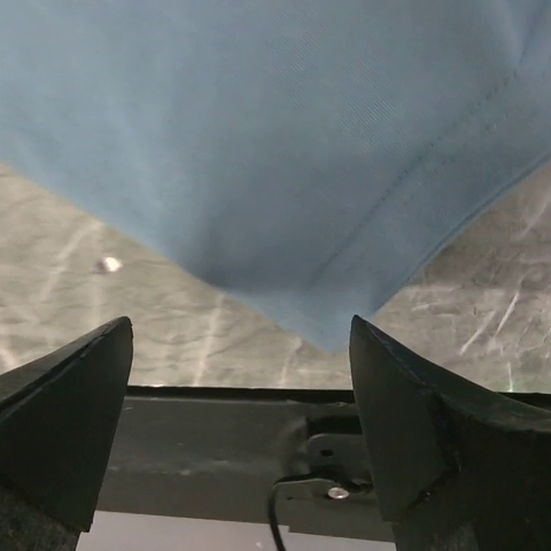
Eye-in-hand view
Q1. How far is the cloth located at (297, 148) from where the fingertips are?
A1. 2.4 in

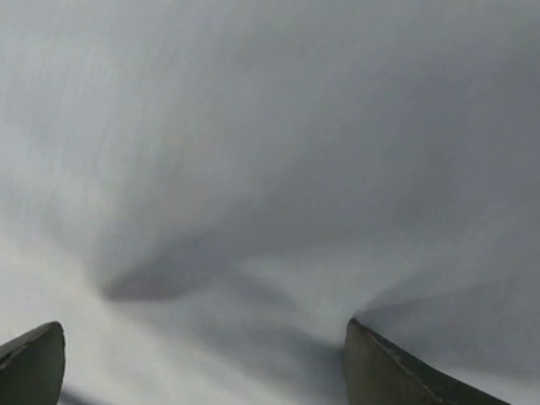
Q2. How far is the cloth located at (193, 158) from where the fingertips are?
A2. 1.9 in

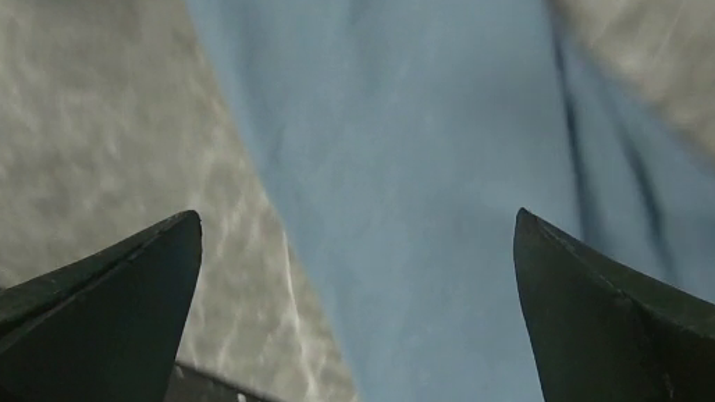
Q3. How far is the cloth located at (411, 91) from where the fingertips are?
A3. 4.4 in

